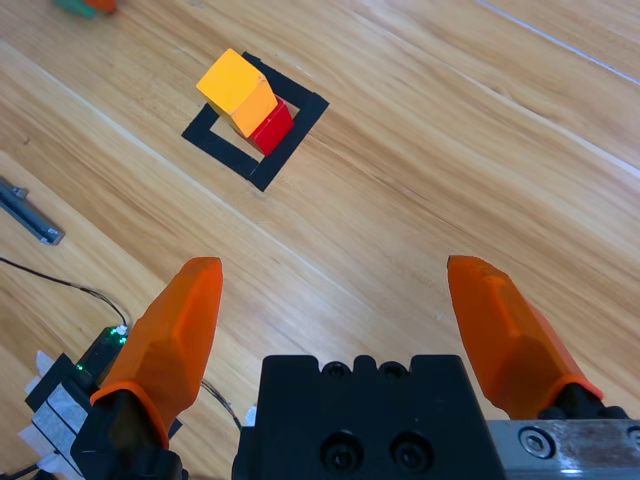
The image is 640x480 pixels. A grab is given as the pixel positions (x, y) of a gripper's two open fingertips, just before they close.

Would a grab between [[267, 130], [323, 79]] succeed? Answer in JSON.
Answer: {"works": false, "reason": "slips"}

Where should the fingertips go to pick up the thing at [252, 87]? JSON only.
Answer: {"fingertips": [[216, 126], [274, 80]]}

